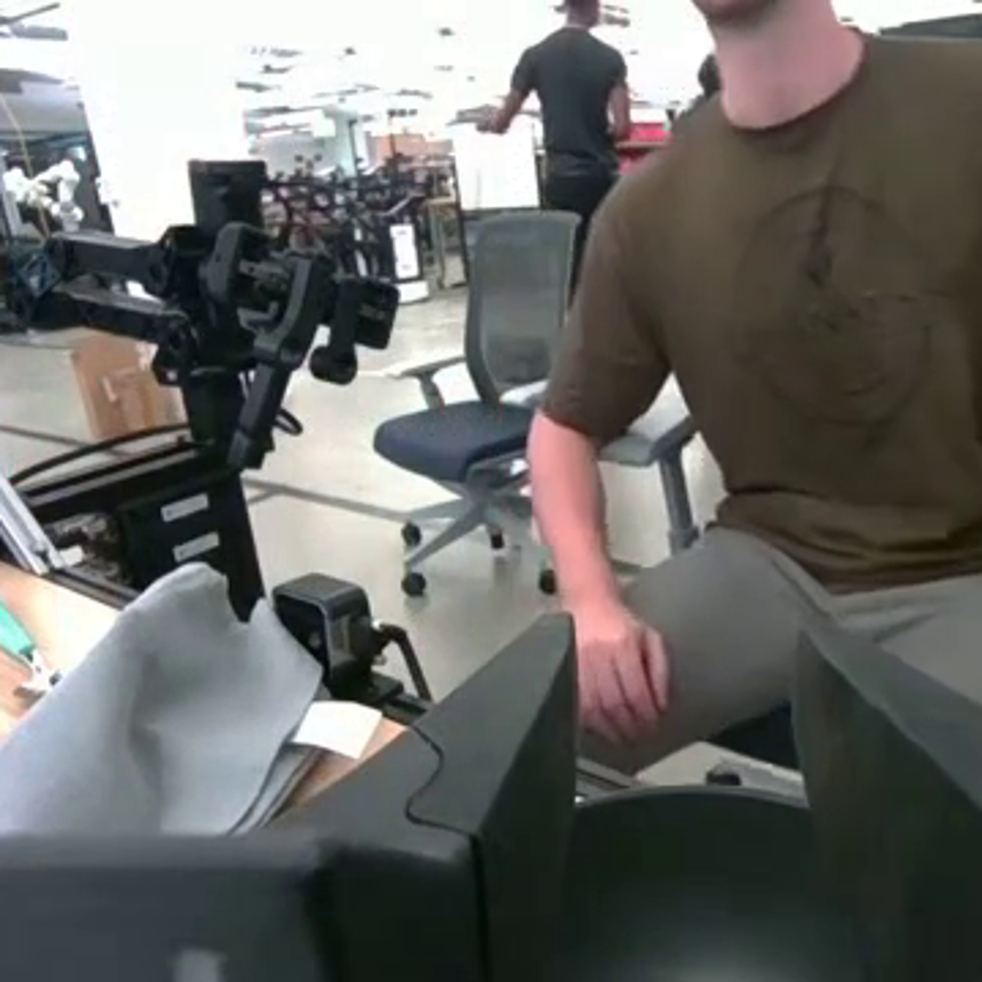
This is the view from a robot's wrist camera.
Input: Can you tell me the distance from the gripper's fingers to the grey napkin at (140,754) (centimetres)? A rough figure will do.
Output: 34
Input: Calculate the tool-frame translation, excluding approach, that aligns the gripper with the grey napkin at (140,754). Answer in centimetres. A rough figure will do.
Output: left by 20; down by 17
